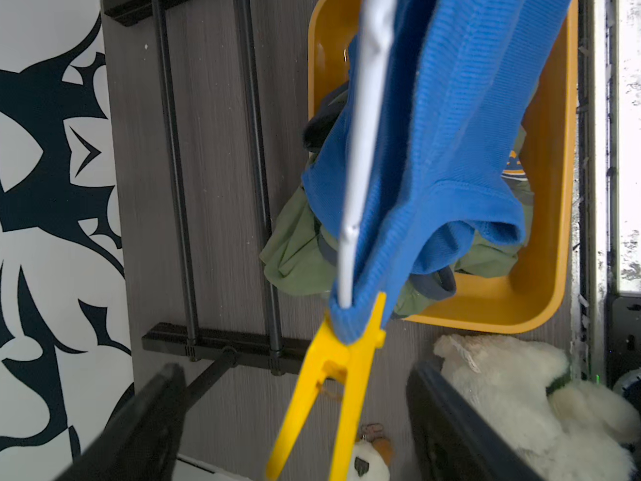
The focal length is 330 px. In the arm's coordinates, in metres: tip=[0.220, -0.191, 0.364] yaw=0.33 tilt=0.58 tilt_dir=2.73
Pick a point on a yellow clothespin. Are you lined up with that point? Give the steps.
Yellow clothespin: pixel (344, 360)
Spot straight below the gripper: (299, 371)
Error right in the picture ≈ 0.013 m
Error up in the picture ≈ 0.004 m
Picture right, in the arm's axes = (cos(yaw), sin(yaw)) = (cos(0.33), sin(0.33)) = (0.946, 0.324)
Picture up, in the arm's axes = (-sin(yaw), cos(yaw)) = (-0.324, 0.946)
Move = error right × picture right + error up × picture up = 0.013 × (0.946, 0.324) + 0.004 × (-0.324, 0.946) = (0.011, 0.008) m
Goal = tip + move = (0.220, -0.191) + (0.011, 0.008) = (0.231, -0.183) m
Distance to move = √(0.011² + 0.008²) = 0.014 m
Lined up (within 0.02 m)? 0.014 < 0.02, so yes
